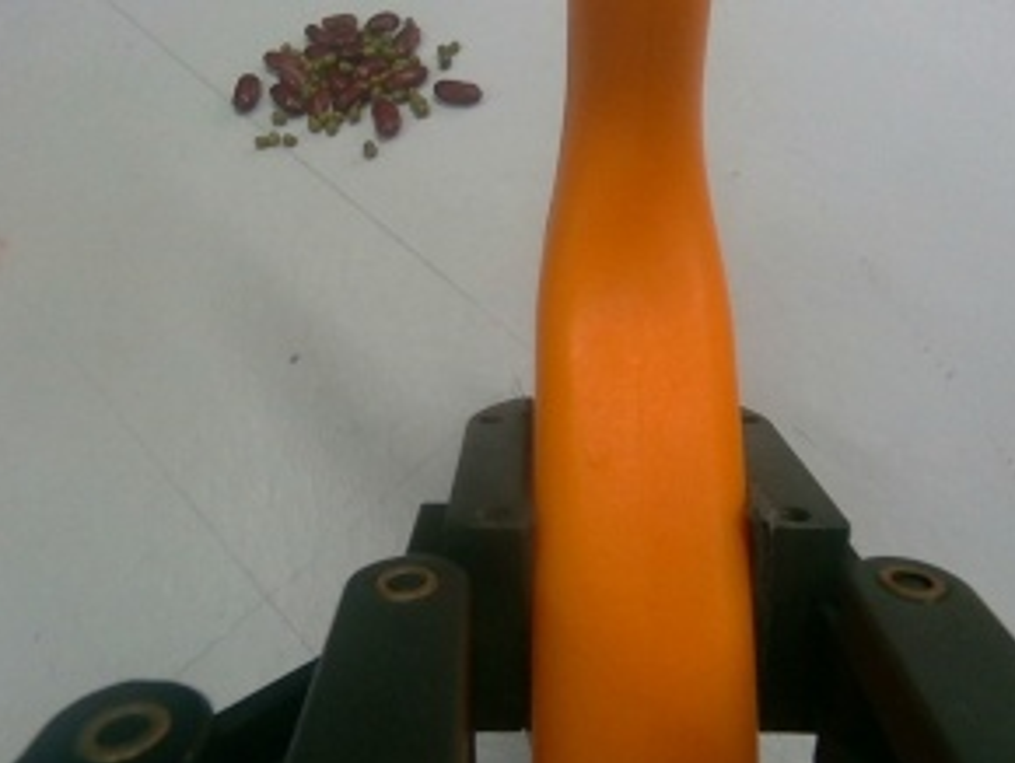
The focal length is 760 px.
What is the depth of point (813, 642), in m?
0.08
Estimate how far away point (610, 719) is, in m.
0.07
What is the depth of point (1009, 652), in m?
0.06
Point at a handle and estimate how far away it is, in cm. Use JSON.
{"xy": [638, 351], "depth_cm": 8.6}
